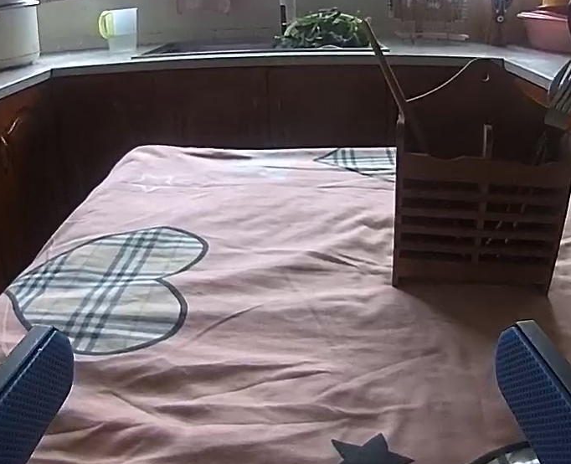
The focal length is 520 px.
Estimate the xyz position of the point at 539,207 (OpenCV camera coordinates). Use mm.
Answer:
(202, -16, 376)

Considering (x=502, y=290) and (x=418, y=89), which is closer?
(x=502, y=290)

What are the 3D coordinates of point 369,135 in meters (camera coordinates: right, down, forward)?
(0.254, -0.288, 1.524)

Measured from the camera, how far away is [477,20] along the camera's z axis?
1.69 meters

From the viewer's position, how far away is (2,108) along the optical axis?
4.096 feet

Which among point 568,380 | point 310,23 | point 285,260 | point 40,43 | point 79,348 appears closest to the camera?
point 568,380

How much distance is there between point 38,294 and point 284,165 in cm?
38.8

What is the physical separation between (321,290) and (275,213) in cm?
15.8

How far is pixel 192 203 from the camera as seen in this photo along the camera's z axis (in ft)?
1.93

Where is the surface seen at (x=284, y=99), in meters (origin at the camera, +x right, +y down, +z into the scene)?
(-0.004, -0.389, 1.489)

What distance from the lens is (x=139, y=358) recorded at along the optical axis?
1.111 ft

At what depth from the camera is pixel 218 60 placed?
1.43 m

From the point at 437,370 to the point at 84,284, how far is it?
298 mm

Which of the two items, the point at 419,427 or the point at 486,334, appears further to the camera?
the point at 486,334

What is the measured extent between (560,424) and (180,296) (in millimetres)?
357

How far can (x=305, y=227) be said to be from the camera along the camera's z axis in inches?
20.81

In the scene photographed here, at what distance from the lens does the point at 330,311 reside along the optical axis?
0.40m

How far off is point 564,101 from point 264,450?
341 millimetres

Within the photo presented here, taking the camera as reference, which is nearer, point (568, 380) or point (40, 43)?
point (568, 380)

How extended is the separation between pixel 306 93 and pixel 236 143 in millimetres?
267

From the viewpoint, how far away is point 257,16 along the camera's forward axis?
1864mm

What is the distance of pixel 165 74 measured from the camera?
1.47 meters

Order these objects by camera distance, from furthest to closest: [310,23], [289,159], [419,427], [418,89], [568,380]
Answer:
[310,23], [418,89], [289,159], [419,427], [568,380]
